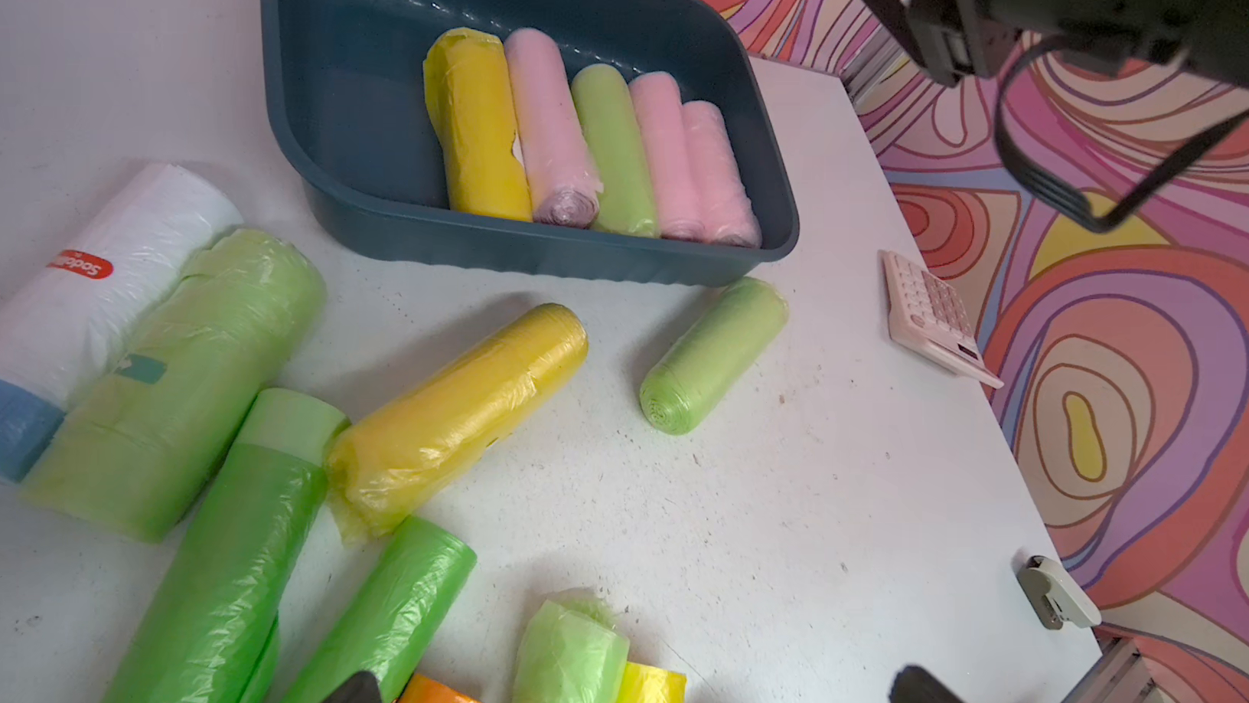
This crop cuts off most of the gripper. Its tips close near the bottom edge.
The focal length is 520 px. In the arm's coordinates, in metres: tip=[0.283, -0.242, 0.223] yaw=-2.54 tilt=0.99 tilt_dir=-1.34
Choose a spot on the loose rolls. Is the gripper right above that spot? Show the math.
Loose rolls: at (457, 412)
Going straight down, the gripper lands at: (439, 675)
Gap right in the image ≈ -0.015 m (measured in the arm's xy plane; from this camera angle, the point appears right of the landing spot)
Gap up in the image ≈ 0.114 m
Image right, in the arm's axes = (cos(yaw), sin(yaw)) = (cos(-2.54), sin(-2.54)) = (-0.824, -0.566)
Image up, in the arm's axes = (-sin(yaw), cos(yaw)) = (0.566, -0.824)
Move = gap right × image right + gap up × image up = -0.015 × (-0.824, -0.566) + 0.114 × (0.566, -0.824) = (0.077, -0.085) m
Goal = tip + move = (0.283, -0.242) + (0.077, -0.085) = (0.360, -0.327) m
Distance to move = √(0.077² + (-0.085)²) = 0.115 m
Lined up (within 0.02 m)? 0.115 ≥ 0.02, so no
